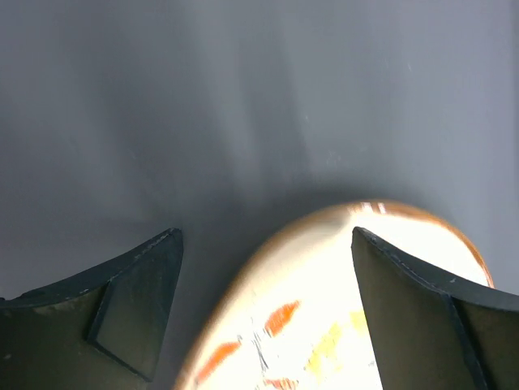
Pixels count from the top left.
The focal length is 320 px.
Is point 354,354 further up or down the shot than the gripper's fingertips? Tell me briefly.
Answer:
Point 354,354 is further down in the shot.
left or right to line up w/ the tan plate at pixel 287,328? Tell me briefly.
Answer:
The lateral correction needed for the tan plate at pixel 287,328 is to the right.
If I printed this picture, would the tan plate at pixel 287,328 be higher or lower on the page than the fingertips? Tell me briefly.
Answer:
The tan plate at pixel 287,328 is lower in the picture.
